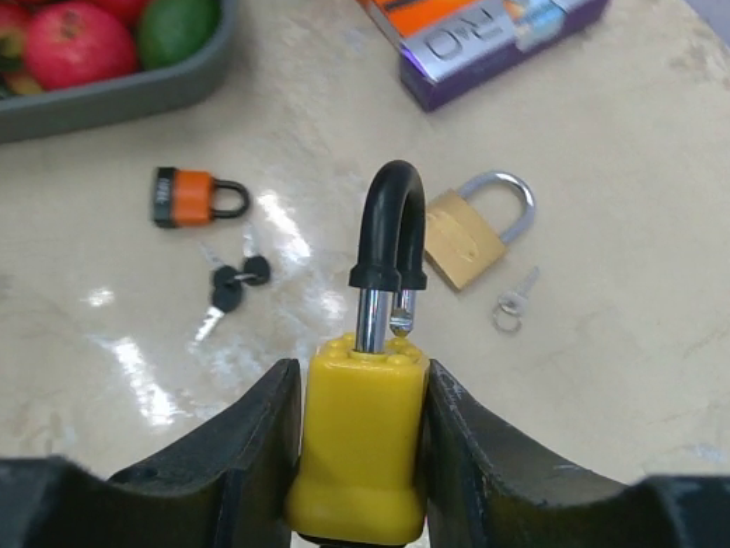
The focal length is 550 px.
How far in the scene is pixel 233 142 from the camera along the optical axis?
45.8cm

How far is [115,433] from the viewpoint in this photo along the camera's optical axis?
38.2 centimetres

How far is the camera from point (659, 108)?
1.545ft

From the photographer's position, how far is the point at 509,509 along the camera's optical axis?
0.059m

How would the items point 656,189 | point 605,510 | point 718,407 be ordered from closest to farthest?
point 605,510 → point 718,407 → point 656,189

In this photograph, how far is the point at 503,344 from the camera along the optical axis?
0.404m

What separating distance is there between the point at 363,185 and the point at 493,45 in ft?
0.489

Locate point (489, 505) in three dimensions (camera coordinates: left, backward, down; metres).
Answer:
(-0.016, -0.067, 0.029)

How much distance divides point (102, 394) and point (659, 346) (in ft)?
1.341

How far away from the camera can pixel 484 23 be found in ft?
1.464

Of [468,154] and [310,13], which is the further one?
[310,13]

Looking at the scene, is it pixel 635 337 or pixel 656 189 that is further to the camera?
pixel 656 189

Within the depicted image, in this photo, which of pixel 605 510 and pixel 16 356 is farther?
pixel 16 356

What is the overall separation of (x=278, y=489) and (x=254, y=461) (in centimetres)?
2.5

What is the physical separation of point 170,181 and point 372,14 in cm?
23.1

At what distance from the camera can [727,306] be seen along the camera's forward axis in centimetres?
41.4

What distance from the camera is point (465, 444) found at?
87 millimetres

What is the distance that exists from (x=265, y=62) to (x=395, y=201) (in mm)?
412

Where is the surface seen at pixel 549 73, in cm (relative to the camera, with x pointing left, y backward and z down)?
(-15.9, -48.1, -17.2)

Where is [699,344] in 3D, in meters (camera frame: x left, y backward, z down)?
(-0.250, -0.405, 0.052)

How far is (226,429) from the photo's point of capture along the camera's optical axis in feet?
0.304

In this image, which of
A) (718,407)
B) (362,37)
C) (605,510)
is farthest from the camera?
(362,37)

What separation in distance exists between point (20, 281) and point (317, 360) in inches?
15.79
